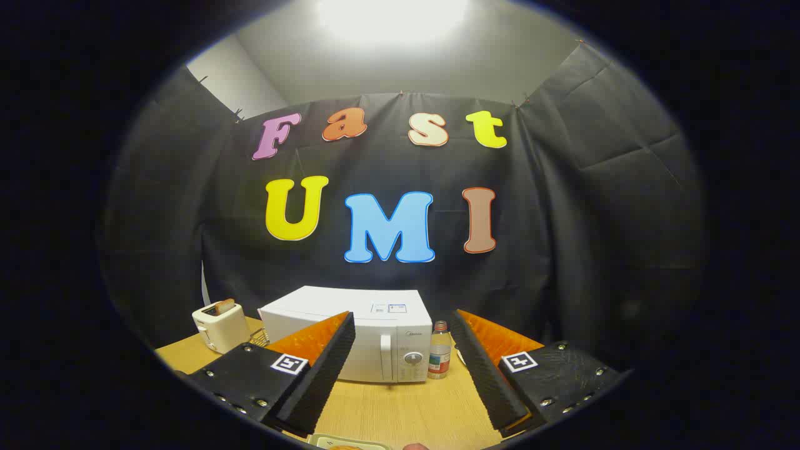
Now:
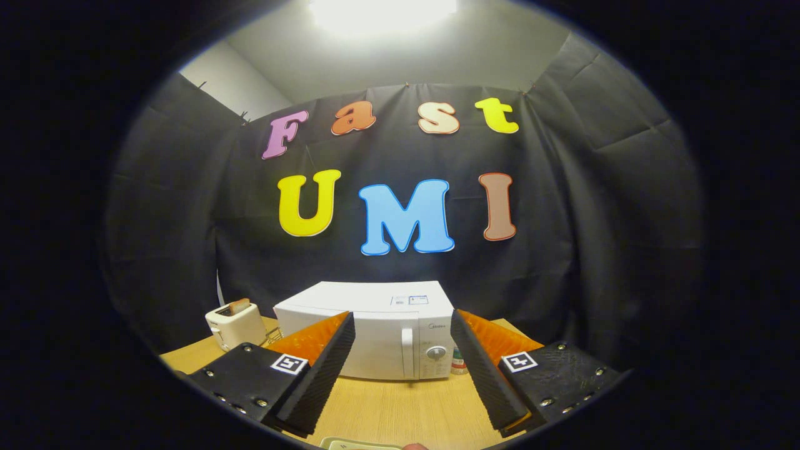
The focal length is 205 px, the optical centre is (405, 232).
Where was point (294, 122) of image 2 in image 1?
[286, 124]
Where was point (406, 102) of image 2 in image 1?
[398, 111]
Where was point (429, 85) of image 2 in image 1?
[423, 95]
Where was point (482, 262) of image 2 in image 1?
[461, 273]
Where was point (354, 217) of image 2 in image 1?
[339, 224]
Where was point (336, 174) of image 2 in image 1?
[324, 180]
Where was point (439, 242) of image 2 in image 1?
[420, 253]
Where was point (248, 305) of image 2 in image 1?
[233, 306]
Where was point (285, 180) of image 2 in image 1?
[273, 183]
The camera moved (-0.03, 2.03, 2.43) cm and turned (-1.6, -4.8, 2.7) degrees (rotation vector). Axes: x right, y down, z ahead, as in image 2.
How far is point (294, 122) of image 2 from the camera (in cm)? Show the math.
Same point in image 1: (286, 124)
Lens distortion: too large to triangulate
Depth ≈ 85.8 cm
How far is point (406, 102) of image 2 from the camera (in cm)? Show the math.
Same point in image 1: (398, 111)
Lens distortion: too large to triangulate
Depth ≈ 82.4 cm
